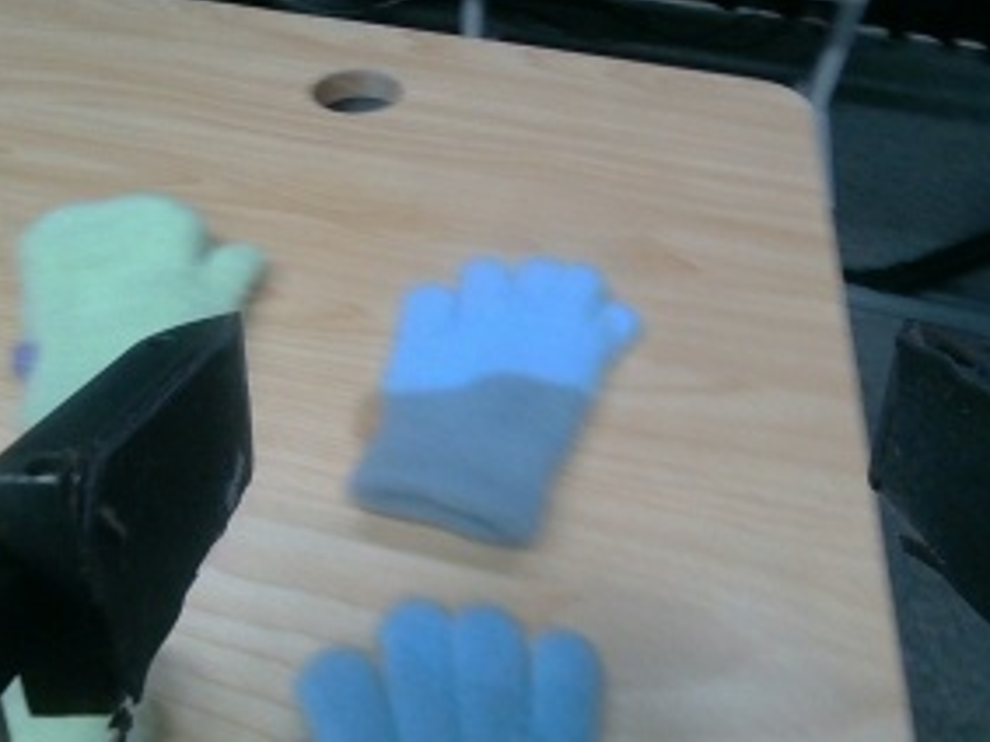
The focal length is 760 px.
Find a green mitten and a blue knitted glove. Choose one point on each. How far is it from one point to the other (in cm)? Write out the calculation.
Green mitten: pixel (127, 274), depth ≈ 27.6 cm
Blue knitted glove: pixel (467, 687), depth ≈ 19.2 cm
Gap across the image ≈ 16.7 cm
Depth gap = 27.6 - 19.2 = 8.4 cm
Straight-line distance = √(gap across the image² + depth gap²) = √(16.7² + 8.4²) = 18.7 cm
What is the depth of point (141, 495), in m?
0.07
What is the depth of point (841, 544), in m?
0.24
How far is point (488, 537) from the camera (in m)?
0.22
